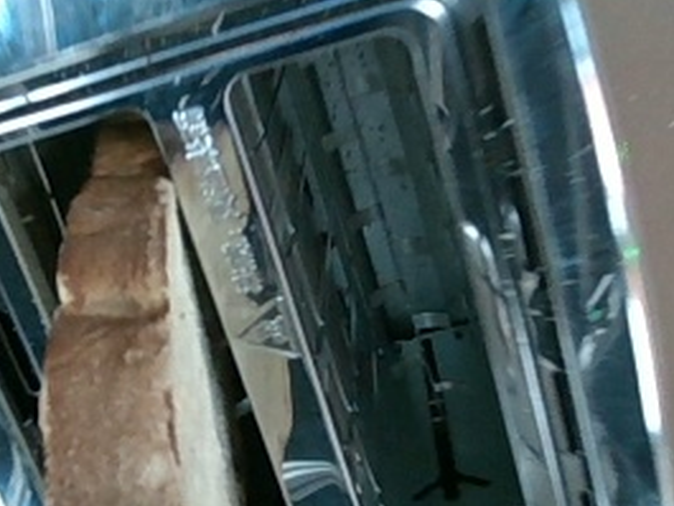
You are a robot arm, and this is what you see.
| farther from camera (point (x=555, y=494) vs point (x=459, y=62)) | point (x=555, y=494) |
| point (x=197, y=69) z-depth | 18.2 centimeters |
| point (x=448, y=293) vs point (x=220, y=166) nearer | point (x=220, y=166) |
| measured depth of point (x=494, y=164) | 19.1 centimeters |
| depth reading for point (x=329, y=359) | 21.6 centimeters |
